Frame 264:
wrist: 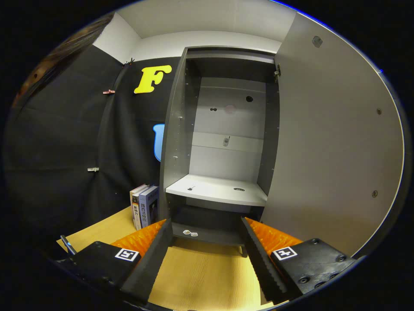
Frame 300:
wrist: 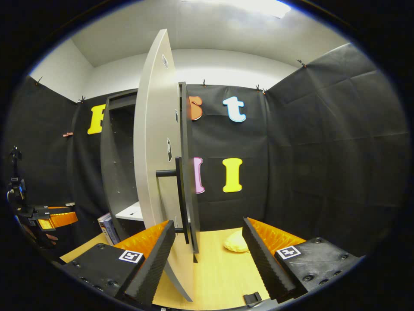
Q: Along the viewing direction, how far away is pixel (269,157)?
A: The depth of pixel (269,157) is 41.5 in.
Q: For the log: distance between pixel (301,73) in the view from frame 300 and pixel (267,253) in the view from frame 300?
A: The distance from pixel (301,73) in the view from frame 300 to pixel (267,253) in the view from frame 300 is 42.7 in.
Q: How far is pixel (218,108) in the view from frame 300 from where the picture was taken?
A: Looking through the camera, pixel (218,108) in the view from frame 300 is about 40.0 in away.
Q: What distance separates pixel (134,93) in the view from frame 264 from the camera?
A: Pixel (134,93) in the view from frame 264 sits 32.7 in from the camera.
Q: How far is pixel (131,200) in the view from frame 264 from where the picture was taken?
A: Looking through the camera, pixel (131,200) in the view from frame 264 is about 19.9 in away.
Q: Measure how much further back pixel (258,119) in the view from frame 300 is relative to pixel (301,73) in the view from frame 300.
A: How much farther pixel (258,119) in the view from frame 300 is than pixel (301,73) in the view from frame 300 from the camera: 16.9 in.
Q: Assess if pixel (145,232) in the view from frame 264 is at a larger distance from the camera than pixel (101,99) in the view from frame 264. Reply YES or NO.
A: NO
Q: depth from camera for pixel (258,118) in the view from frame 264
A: From where the picture was taken, pixel (258,118) in the view from frame 264 is about 23.8 in away.
